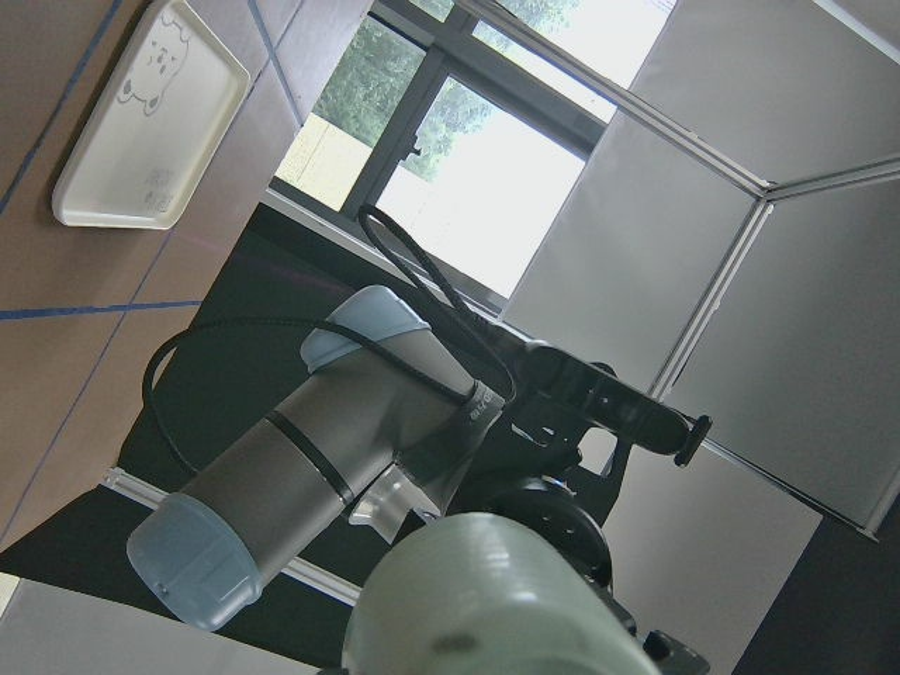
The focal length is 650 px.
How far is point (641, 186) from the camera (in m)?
2.48
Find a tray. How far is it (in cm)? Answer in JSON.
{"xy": [173, 94], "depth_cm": 66.4}
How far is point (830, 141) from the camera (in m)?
2.53
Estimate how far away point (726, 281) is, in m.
1.34
